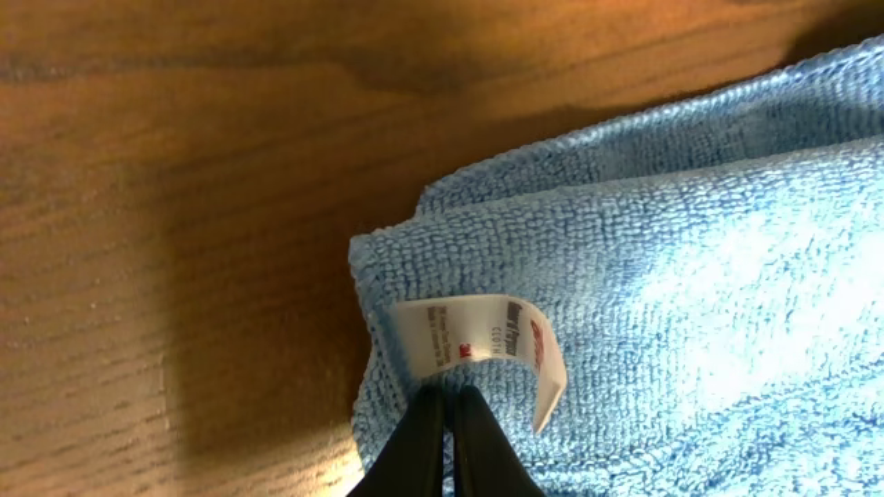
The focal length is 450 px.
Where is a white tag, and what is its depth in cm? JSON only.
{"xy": [471, 329], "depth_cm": 9.3}
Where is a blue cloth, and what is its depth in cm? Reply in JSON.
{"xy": [680, 225], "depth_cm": 9.7}
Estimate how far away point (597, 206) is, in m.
0.094
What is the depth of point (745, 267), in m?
0.104
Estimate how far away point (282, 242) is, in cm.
9.1
